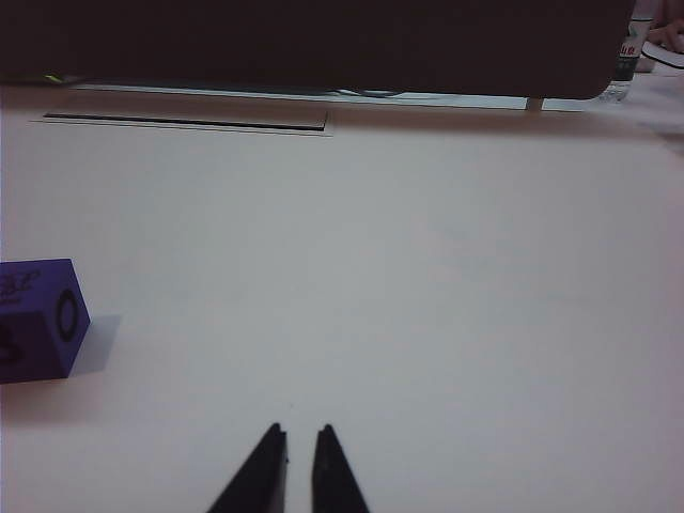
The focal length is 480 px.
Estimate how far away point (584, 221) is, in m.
0.448
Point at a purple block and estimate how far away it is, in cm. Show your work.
Position in the image: (37, 319)
Edge pixels: (45, 260), (45, 379)
Span in pixels = 379 - 260 = 119 px
Real span ≈ 6.8 cm
Distance from the camera = focal length · real span / span in pixels = 480 · 6.8 / 119 = 27.4 cm
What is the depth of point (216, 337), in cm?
30.6
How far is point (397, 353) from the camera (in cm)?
30.1
